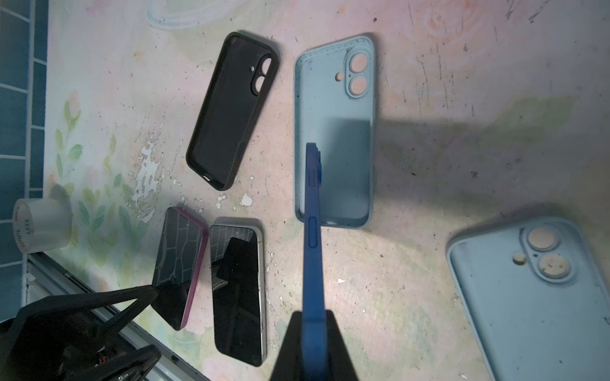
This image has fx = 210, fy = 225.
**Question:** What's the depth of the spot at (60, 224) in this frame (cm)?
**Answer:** 39.2cm.

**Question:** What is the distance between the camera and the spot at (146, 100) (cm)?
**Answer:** 30.2cm.

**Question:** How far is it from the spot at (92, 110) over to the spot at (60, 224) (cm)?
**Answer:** 20.8cm.

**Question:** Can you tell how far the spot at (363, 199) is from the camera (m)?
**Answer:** 0.192m.

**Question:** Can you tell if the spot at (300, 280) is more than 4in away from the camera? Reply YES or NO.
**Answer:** YES.

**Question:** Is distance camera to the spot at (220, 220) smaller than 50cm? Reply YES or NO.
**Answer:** YES.

